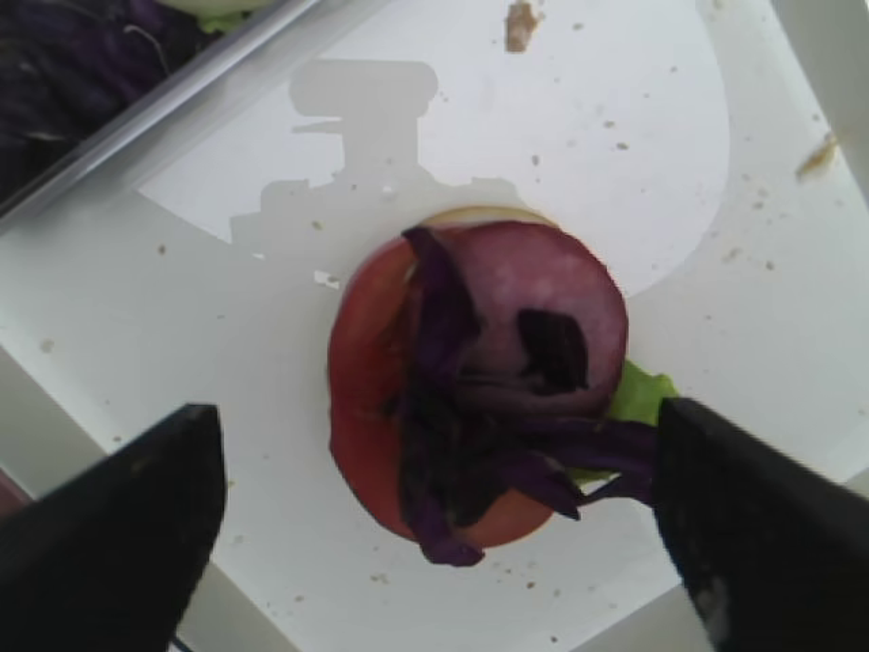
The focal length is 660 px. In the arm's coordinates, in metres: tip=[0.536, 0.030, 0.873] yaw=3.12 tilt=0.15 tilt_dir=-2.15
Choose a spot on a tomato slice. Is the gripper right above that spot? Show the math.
Tomato slice: pixel (363, 408)
Going straight down, the gripper lands at: (428, 384)
Offset right in the image ≈ -0.016 m
Offset up in the image ≈ -0.015 m
Image right, in the arm's axes = (cos(yaw), sin(yaw)) = (cos(3.12), sin(3.12)) = (-1.000, 0.022)
Image up, in the arm's axes = (-sin(yaw), cos(yaw)) = (-0.022, -1.000)
Move = offset right * image right + offset up * image up = -0.016 * (-1.000, 0.022) + (-0.015) * (-0.022, -1.000) = (0.016, 0.015) m
Target = tip + move = (0.536, 0.030) + (0.016, 0.015) = (0.552, 0.045) m
Length of the move = sqrt(0.016^2 + 0.015^2) = 0.022 m
Lined up (within 0.02 m)? 0.022 >= 0.02, so no
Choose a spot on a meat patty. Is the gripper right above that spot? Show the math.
Meat patty: pixel (543, 294)
Going straight down, the gripper lands at: (428, 384)
Offset right in the image ≈ 0.030 m
Offset up in the image ≈ 0.018 m
Image right, in the arm's axes = (cos(yaw), sin(yaw)) = (cos(3.12), sin(3.12)) = (-1.000, 0.022)
Image up, in the arm's axes = (-sin(yaw), cos(yaw)) = (-0.022, -1.000)
Move = offset right * image right + offset up * image up = 0.030 * (-1.000, 0.022) + 0.018 * (-0.022, -1.000) = (-0.030, -0.017) m
Target = tip + move = (0.536, 0.030) + (-0.030, -0.017) = (0.506, 0.013) m
Length of the move = sqrt((-0.030)^2 + (-0.017)^2) = 0.034 m
Lined up (within 0.02 m)? 0.034 >= 0.02, so no
